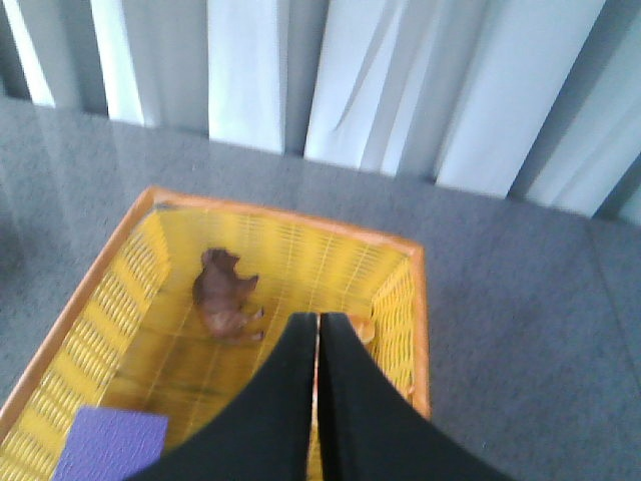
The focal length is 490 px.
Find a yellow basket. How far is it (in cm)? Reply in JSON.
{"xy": [127, 346], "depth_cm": 43.3}
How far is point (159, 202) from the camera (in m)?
0.482
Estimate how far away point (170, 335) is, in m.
0.449
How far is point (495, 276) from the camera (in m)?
0.570
